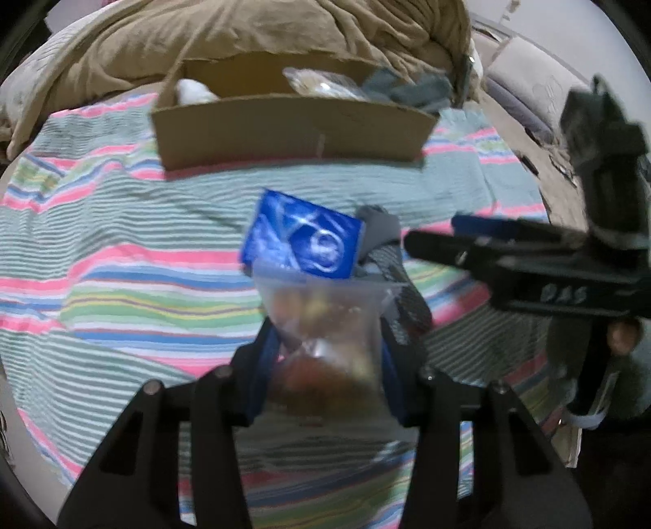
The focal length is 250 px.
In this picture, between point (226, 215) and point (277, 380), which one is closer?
point (277, 380)

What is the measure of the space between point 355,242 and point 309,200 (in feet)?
0.168

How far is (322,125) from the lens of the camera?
0.181 meters

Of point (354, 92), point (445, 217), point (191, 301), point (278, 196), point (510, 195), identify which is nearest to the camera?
point (191, 301)

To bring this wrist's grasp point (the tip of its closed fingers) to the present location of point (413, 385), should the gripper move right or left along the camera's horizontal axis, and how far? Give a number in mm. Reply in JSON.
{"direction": "right", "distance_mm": 30}

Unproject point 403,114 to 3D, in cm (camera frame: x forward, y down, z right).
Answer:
(18.0, -12.9, 6.9)

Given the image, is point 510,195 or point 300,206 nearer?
point 300,206

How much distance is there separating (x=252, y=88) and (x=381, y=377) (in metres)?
0.301

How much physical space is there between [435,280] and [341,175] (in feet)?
0.386

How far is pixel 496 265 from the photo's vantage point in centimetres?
8.1

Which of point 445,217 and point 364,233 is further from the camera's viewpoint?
point 445,217

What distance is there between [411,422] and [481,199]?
0.264 m

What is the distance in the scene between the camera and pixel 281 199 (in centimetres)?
16.4

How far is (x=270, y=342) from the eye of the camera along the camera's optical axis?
0.307 ft

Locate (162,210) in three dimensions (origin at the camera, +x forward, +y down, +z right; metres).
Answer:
(0.153, -0.039, -0.118)

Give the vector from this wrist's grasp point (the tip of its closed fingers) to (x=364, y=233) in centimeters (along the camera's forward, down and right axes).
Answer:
(4.1, -5.6, 2.8)

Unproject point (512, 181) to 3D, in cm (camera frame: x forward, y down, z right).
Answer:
(30.4, -13.3, 30.6)

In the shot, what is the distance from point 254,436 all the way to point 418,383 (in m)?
0.070

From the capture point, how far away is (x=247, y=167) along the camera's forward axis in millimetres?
192

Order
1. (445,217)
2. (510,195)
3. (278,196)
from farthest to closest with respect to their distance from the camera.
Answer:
(510,195) → (445,217) → (278,196)

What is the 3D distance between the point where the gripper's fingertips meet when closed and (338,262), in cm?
4.7

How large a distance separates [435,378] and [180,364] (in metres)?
0.115

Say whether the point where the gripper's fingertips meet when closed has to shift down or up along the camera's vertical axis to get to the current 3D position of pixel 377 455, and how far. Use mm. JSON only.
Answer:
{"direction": "down", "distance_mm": 65}

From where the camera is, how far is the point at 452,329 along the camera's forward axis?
6.14 inches

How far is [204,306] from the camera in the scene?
0.462 ft

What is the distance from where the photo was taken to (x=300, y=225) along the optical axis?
6.36 inches

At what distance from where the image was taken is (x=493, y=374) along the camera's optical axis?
13.4 cm
